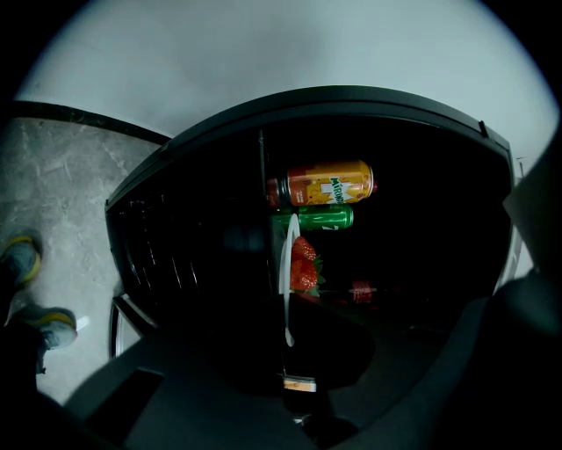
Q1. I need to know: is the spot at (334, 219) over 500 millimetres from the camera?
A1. No.

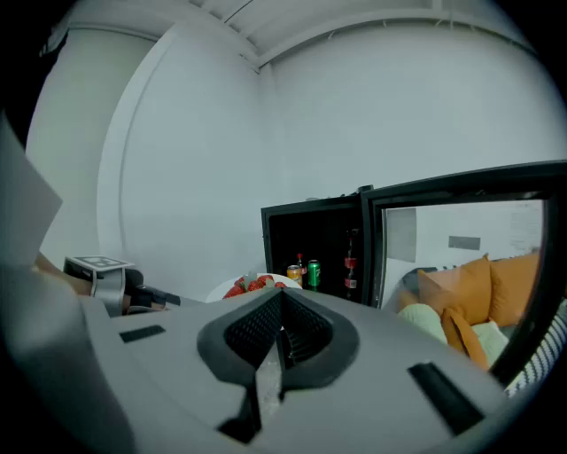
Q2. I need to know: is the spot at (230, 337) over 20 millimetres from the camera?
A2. Yes.

